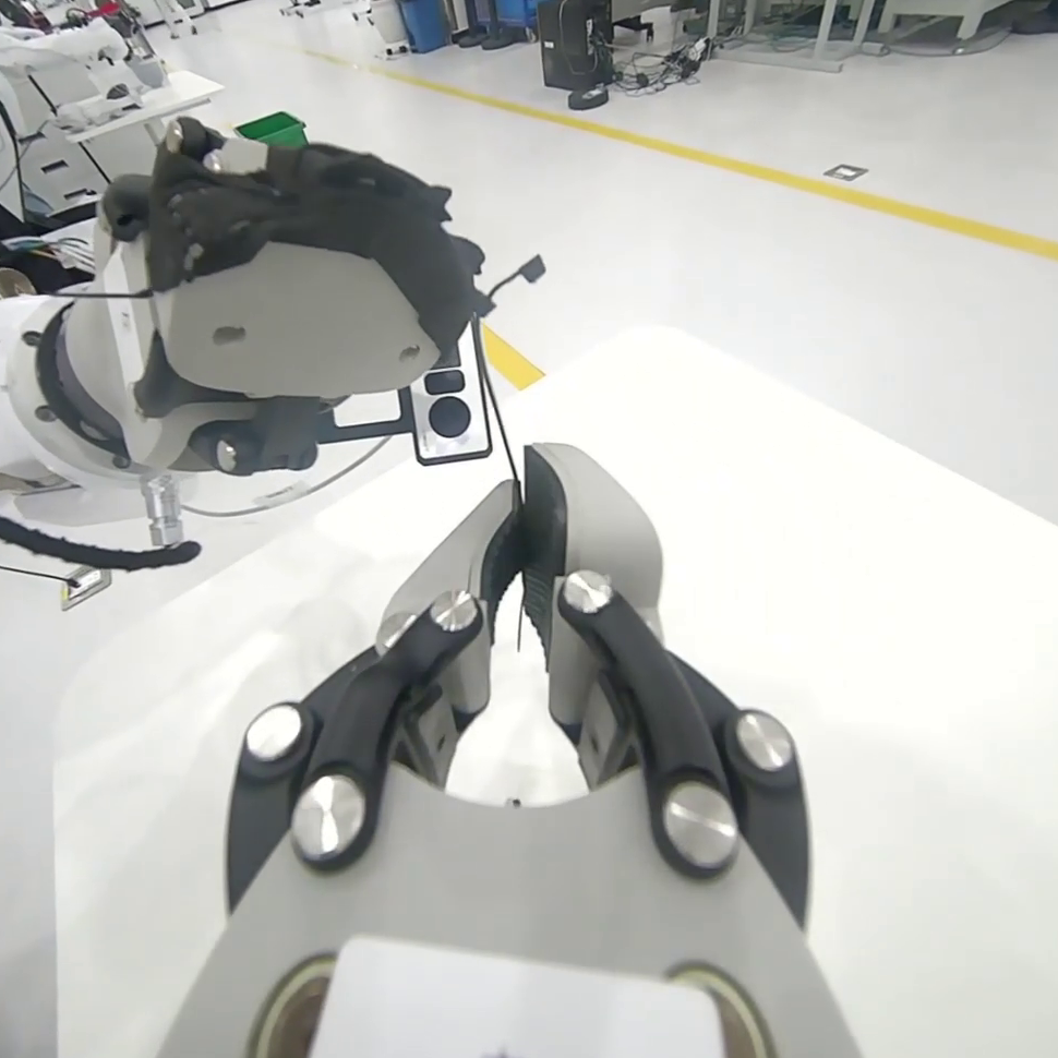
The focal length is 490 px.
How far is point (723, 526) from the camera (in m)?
0.346
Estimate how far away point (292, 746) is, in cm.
6.7
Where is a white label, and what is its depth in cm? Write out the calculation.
Location: (411, 1014)
Edges: (324, 1012), (716, 1012)
Size in pixels = 716 - 324 = 392 px
Actual size ≈ 3.5 cm
Distance = focal length * actual size / size in pixels = 490 * 3.5 / 392 = 4.4 cm
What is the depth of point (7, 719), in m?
1.107
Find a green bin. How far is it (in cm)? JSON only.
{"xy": [285, 130], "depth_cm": 201.0}
